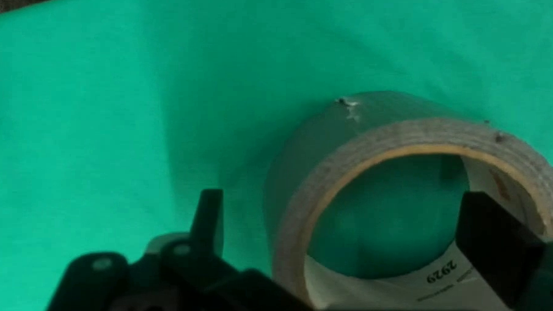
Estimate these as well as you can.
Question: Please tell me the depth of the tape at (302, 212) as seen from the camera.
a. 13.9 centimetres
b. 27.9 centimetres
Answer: a

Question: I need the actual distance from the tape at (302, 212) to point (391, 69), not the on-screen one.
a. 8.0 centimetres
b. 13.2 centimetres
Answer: a

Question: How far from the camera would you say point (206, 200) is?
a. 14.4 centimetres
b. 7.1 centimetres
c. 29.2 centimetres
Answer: a

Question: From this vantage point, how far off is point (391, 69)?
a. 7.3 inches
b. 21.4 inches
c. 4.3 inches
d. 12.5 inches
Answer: a

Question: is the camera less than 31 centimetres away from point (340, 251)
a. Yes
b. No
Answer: a

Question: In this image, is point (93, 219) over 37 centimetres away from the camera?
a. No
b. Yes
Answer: a

